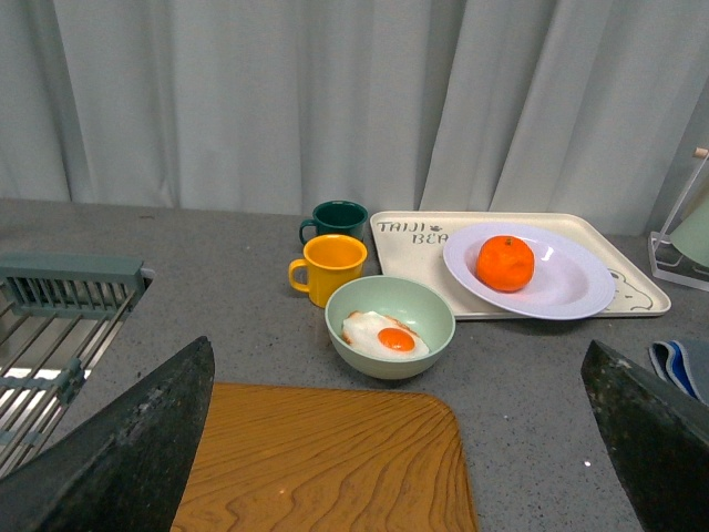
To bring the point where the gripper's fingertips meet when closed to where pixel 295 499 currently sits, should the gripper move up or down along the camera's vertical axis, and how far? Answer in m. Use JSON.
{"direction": "down", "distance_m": 0.154}

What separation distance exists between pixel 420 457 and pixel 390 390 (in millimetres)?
80

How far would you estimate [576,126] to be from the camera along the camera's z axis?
0.677m

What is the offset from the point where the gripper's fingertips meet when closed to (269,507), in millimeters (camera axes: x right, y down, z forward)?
(-73, 157, 228)

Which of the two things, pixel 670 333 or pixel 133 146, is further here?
pixel 133 146

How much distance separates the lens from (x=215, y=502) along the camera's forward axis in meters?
0.330

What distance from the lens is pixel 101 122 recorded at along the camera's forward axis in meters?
0.662

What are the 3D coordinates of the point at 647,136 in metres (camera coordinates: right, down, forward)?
(0.443, -0.205, 0.661)

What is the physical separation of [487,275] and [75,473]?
0.556m

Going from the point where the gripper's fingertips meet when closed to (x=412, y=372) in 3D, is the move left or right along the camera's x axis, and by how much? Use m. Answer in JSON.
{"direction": "right", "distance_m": 0.047}

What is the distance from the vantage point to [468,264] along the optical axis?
62.0 cm

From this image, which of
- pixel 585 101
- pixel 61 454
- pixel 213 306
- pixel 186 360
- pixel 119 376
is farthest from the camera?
pixel 585 101

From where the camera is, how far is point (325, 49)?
611 millimetres

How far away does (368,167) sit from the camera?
70.4cm

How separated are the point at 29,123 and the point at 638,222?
0.998 m

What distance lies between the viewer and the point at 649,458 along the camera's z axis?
7.9 cm

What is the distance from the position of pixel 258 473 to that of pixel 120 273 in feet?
1.200

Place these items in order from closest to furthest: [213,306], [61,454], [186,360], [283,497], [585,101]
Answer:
[61,454] < [186,360] < [283,497] < [213,306] < [585,101]

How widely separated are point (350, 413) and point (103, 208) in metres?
0.589

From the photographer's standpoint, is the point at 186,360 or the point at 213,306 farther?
the point at 213,306

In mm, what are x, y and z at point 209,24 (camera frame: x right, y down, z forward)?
(-193, -333, 589)

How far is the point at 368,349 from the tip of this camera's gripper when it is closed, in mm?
352

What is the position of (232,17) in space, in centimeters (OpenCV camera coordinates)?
(-16.2, -34.0, 58.4)

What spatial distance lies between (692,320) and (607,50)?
0.385m

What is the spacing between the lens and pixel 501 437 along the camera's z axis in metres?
0.403

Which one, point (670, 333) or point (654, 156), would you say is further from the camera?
point (654, 156)

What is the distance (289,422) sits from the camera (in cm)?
39.2
